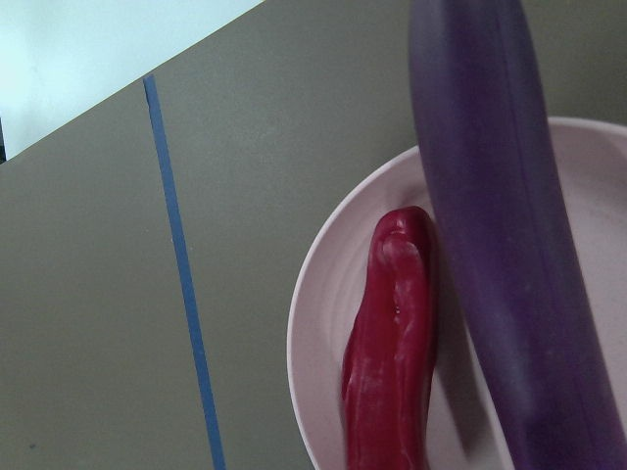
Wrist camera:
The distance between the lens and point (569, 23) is 19 centimeters.
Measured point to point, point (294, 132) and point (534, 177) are 15 centimeters apart.
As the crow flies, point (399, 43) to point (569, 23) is 7 centimeters.
